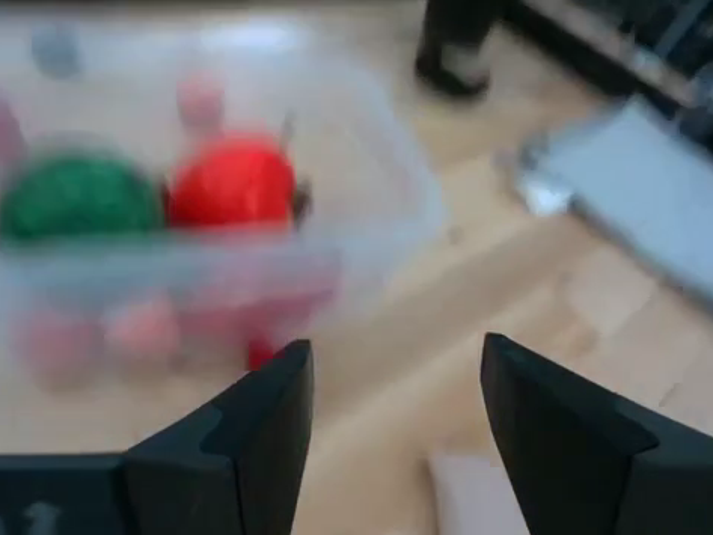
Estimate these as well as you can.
Does the point at column 639, row 483 appear closer to the camera than the point at column 404, row 58 in this picture? (Y/N) Answer: Y.
When you look at this picture and think about how far things are from the camera, which would you say is nearer, the point at column 471, row 27 or the point at column 608, row 174? Answer: The point at column 608, row 174.
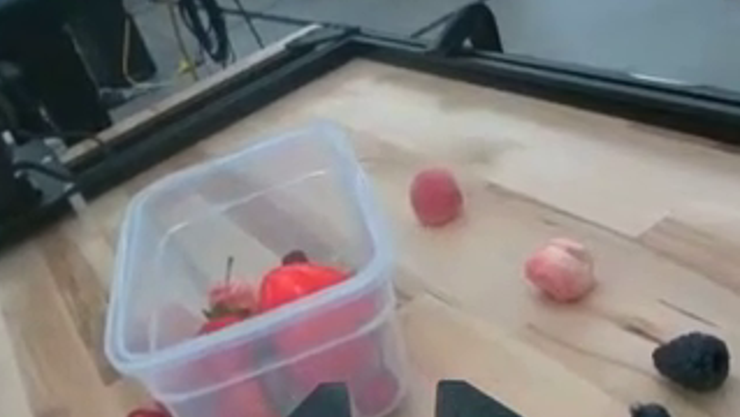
Does the point at column 680, row 230 appear closer to the camera than the point at column 488, row 172 in this picture? (Y/N) Answer: Y.
When you look at this picture and think about how far things are from the camera, which would you say is nearer, the point at column 59, row 47 or the point at column 578, row 33? Answer: The point at column 59, row 47.
